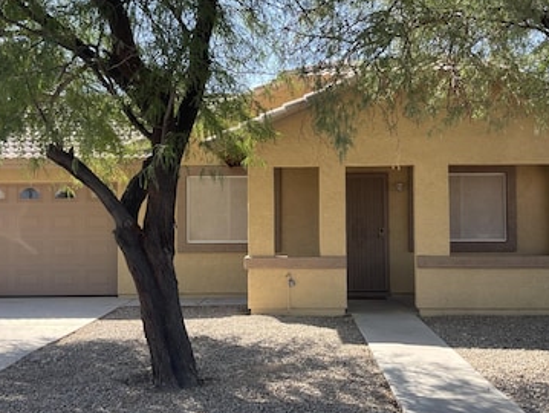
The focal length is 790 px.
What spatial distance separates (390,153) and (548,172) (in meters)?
4.01

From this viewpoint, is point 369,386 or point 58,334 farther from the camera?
point 58,334

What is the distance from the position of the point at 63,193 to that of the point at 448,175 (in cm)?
755

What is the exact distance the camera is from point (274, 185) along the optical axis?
13642 mm

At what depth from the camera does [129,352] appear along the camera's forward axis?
1008 centimetres

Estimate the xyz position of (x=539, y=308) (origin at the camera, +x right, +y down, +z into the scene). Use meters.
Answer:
(4.32, 1.66, 13.12)

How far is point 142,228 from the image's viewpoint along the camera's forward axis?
8257 millimetres

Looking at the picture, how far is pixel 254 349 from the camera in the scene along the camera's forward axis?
10347 millimetres

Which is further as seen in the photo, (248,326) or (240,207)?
(240,207)

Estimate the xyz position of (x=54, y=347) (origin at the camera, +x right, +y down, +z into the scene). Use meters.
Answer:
(-2.93, 1.88, 10.49)

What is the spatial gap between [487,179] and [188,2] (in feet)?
30.7

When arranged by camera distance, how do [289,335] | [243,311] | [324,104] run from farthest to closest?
1. [243,311]
2. [289,335]
3. [324,104]

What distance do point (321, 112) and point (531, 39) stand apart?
2.78m

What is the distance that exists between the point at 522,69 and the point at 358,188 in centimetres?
625

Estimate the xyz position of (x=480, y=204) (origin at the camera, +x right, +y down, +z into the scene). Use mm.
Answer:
(3971, -47, 15379)

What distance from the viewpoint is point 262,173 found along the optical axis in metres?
13.2

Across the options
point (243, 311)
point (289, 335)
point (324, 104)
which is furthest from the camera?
point (243, 311)

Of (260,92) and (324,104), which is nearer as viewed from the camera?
(324,104)

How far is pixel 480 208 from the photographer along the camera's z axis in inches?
605

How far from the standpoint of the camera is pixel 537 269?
1313cm

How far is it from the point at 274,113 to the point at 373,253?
434 cm

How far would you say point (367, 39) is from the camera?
828cm

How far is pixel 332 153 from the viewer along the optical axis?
12989 millimetres
